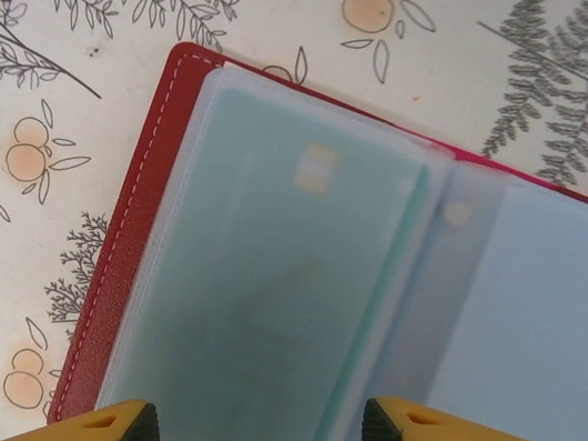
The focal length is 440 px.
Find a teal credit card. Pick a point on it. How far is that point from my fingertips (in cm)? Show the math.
Where the fingertips would meet: at (261, 420), depth ≈ 9.4 cm
Teal credit card: at (291, 212), depth ≈ 10.6 cm
Ahead = object depth - fingertip depth = 10.6 - 9.4 = 1.2 cm
Right of the fingertips ≈ 0.7 cm
Down from the fingertips ≈ -4.6 cm
Total distance = √(ahead² + right² + down²) = √(1.2² + 0.7² + (-4.6)²) = 4.8 cm
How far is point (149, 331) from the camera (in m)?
0.108
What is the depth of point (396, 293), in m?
0.108
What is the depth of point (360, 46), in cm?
11.1
